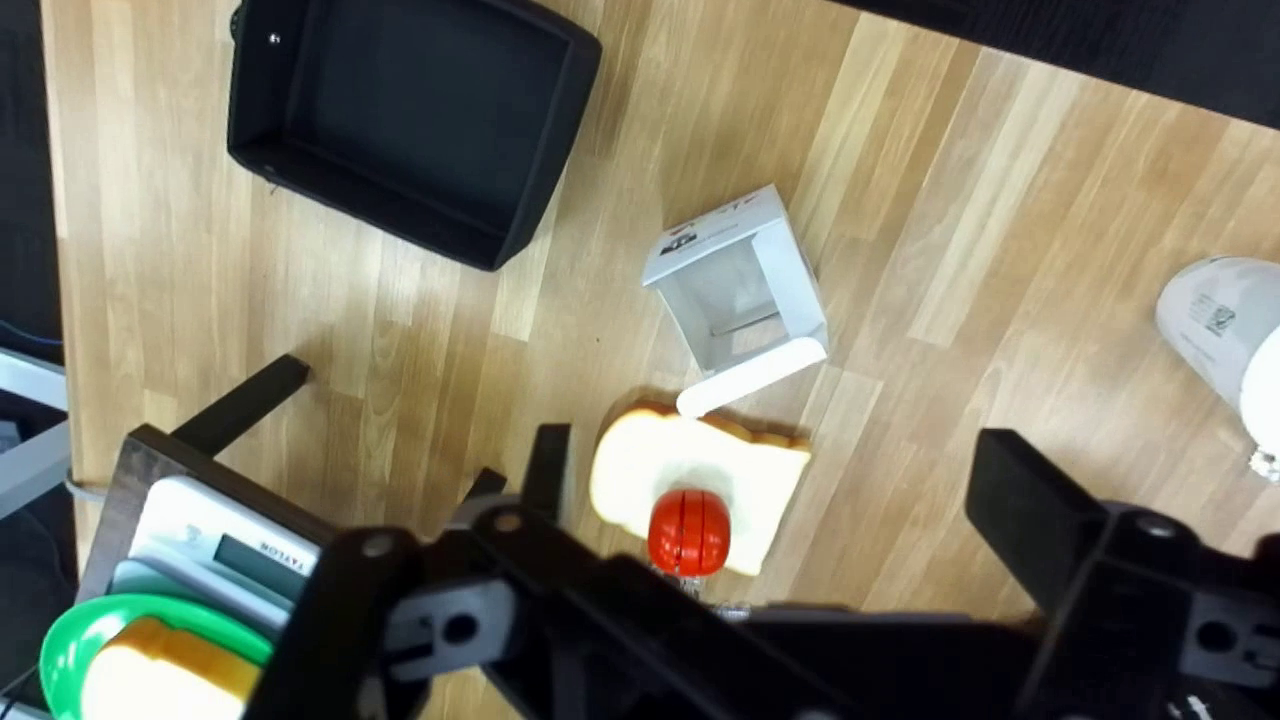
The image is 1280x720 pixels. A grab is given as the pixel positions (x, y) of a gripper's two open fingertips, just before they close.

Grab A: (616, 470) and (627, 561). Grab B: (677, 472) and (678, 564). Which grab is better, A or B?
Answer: B

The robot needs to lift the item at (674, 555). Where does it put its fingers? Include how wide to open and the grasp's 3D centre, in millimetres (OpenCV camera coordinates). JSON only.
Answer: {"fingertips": [[636, 511], [746, 529]], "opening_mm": 73, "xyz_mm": [34, 104, 484]}

